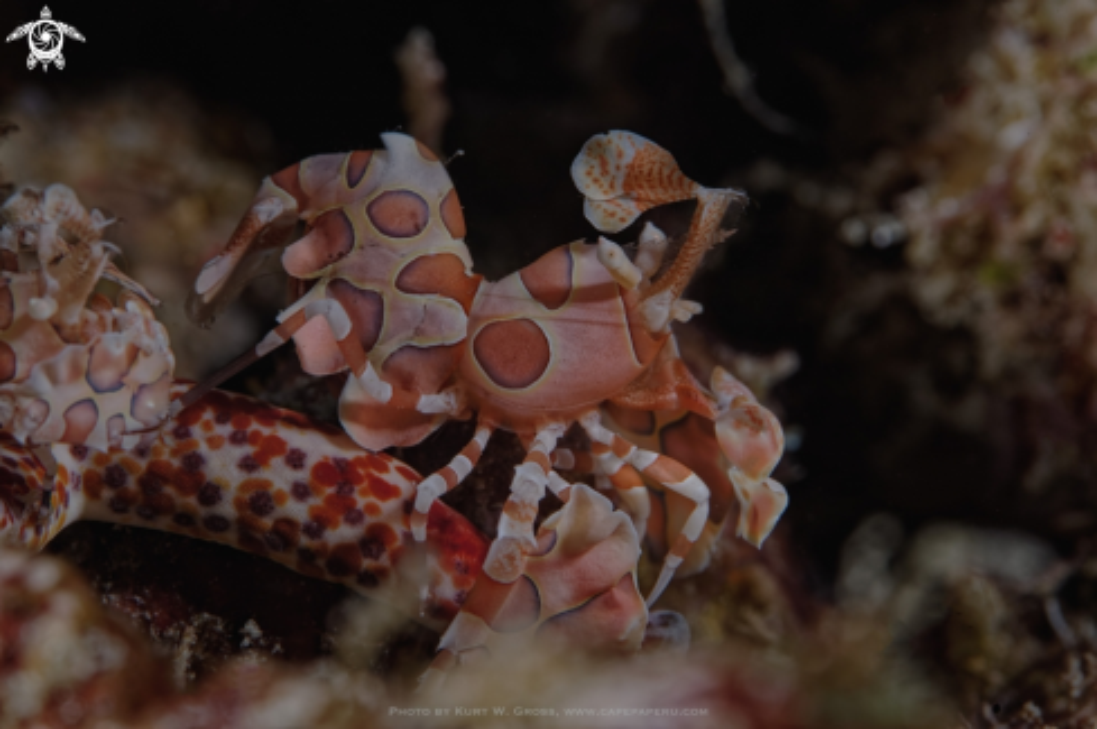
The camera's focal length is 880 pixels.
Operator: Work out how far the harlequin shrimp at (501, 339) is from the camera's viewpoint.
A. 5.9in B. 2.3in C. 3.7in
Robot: B.
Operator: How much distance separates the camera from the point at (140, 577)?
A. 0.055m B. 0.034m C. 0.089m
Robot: A.
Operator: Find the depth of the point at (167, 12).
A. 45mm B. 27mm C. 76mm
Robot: C.
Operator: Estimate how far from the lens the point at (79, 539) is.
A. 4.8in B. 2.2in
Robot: B.
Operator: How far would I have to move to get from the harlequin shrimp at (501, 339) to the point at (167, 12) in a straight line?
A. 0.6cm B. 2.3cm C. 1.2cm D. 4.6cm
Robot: D.
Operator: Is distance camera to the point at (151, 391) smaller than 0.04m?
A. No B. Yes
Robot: A.
